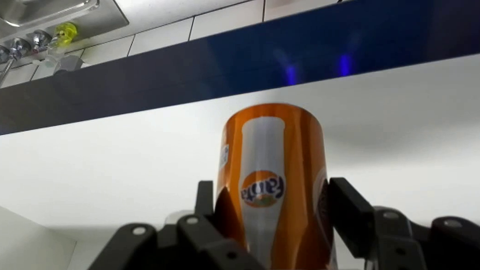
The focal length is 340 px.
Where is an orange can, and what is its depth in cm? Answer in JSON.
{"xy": [271, 210], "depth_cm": 12.8}
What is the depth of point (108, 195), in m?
0.406
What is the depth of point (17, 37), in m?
1.074
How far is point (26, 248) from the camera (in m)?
0.540
